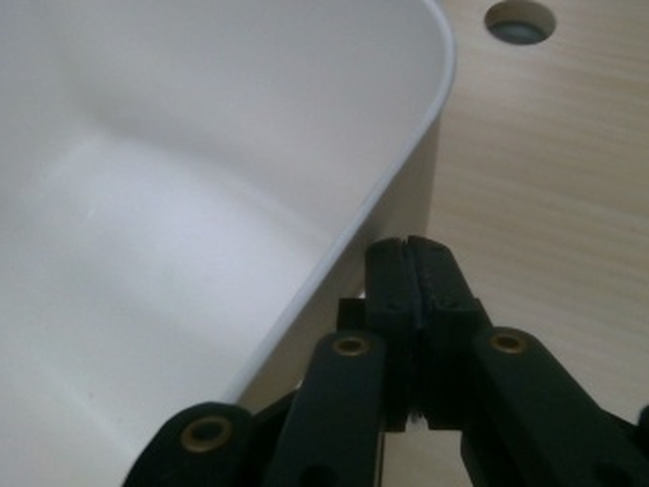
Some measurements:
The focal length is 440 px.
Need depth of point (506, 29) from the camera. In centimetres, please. 31.4 centimetres
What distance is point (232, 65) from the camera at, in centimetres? 22.3 centimetres
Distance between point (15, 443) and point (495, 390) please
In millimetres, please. 248 millimetres
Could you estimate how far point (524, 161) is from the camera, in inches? 9.9 inches
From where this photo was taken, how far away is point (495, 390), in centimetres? 6.0 centimetres
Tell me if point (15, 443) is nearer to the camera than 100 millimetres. No
